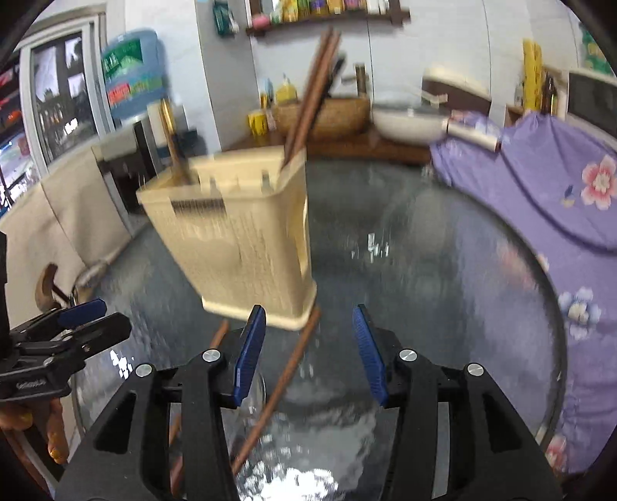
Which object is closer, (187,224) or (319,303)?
(187,224)

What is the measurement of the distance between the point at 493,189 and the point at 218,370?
2.421ft

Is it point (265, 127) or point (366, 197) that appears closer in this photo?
point (366, 197)

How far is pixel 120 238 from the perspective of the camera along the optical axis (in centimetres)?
90.1

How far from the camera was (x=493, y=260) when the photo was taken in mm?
269

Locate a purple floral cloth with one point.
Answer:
(559, 200)

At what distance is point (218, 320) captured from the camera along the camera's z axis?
255 mm

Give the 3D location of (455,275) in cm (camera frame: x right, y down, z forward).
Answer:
(18.9, 3.4, 26.3)

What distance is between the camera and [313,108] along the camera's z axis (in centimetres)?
15.6

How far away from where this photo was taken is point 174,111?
0.755 meters

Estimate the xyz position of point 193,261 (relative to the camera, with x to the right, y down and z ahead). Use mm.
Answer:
(-109, 12, 207)

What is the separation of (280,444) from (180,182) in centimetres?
26.3

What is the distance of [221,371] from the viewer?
7.0 centimetres

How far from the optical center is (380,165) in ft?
1.821

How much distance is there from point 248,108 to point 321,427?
1.231 metres

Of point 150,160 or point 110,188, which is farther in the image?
point 110,188

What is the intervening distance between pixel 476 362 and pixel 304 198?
228 millimetres

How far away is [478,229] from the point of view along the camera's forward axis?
1.060 ft
